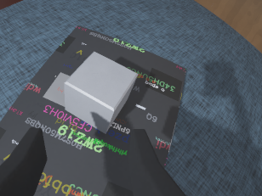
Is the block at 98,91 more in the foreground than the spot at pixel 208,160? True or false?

true

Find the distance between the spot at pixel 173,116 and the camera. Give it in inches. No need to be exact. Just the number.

9

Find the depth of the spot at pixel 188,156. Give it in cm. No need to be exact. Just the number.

21

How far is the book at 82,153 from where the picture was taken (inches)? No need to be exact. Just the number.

7

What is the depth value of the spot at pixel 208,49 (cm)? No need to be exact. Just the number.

33

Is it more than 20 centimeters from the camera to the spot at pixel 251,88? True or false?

true

